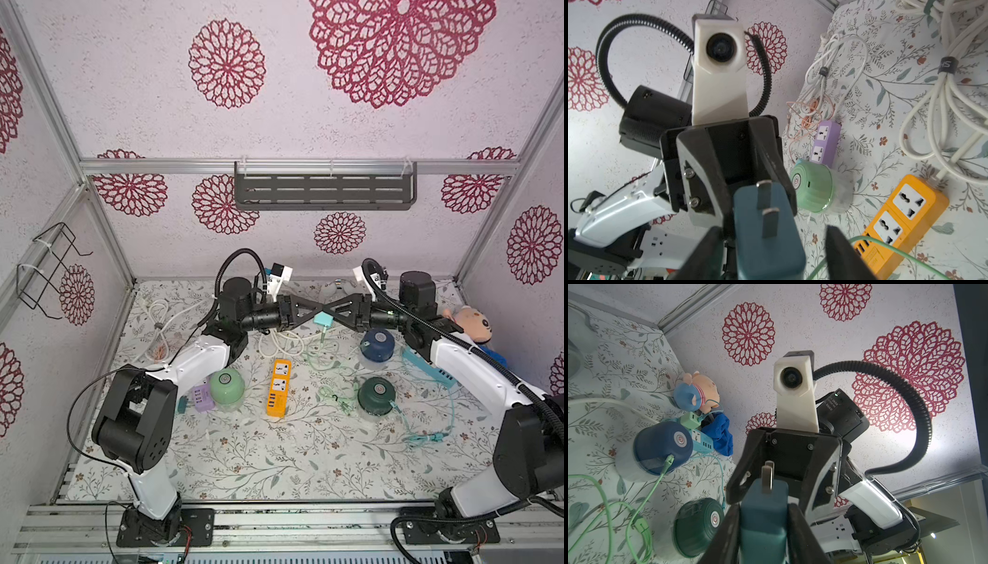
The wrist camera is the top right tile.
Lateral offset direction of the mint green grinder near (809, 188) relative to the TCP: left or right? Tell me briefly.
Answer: Right, as far as I can tell.
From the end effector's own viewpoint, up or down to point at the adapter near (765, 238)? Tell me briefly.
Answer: In the picture, up.
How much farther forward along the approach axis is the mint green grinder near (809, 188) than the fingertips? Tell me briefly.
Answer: About 0.213 m.
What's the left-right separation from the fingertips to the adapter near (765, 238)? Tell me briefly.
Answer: Roughly 0.004 m left for the adapter near (765, 238).
